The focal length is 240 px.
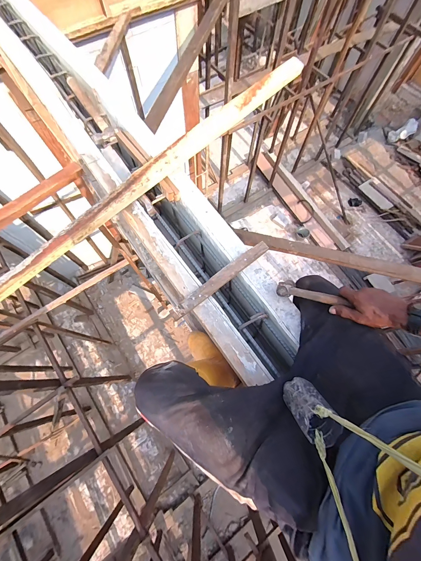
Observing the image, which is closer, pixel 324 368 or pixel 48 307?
pixel 324 368

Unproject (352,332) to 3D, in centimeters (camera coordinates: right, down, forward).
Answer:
(29.9, 11.0, 51.3)

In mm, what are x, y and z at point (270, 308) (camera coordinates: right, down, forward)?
(153, 73, 627)

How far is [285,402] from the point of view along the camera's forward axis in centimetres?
47.9

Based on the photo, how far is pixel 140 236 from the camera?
0.691 meters

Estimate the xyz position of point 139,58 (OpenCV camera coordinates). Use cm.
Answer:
(-58.9, -185.3, 202.9)

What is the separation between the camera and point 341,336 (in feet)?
1.696

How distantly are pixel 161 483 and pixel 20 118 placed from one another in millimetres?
3138

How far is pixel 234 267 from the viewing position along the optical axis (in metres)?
0.639

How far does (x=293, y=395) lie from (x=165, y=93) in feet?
5.384

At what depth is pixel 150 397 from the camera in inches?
17.64

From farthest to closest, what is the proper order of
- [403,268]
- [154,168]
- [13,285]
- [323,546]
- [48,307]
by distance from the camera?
[48,307]
[403,268]
[154,168]
[13,285]
[323,546]

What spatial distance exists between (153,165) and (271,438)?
711mm

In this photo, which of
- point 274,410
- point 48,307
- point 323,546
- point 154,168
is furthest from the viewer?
point 48,307

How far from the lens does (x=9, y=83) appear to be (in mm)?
1627

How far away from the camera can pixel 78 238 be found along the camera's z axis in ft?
2.083

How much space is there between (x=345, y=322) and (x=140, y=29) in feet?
8.537

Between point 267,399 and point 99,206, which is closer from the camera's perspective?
point 267,399

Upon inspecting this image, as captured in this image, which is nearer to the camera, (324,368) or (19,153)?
(324,368)

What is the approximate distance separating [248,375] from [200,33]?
201.5 cm

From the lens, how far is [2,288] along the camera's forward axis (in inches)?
22.65

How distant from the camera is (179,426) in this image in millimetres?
435

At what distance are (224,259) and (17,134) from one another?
7.434 ft
